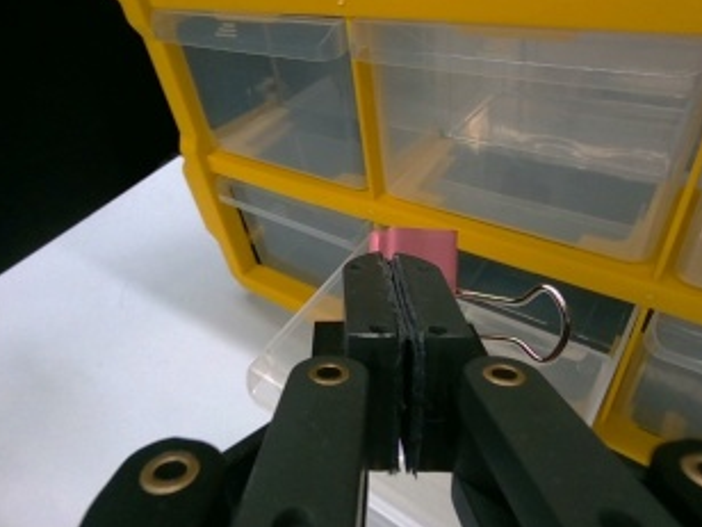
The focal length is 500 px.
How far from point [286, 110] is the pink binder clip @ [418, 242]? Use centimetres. ~13.4 centimetres.
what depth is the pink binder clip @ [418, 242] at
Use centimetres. ~14.1 centimetres.
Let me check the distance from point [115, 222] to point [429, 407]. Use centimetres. ~47.5 centimetres.
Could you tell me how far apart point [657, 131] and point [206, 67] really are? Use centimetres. ~21.0 centimetres.
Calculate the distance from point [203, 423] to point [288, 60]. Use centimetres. ~21.4 centimetres.
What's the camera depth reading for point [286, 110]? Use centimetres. ~24.3 centimetres.
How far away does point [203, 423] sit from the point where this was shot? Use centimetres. ~30.1 centimetres.
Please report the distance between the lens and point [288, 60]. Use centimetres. ~22.1 centimetres.
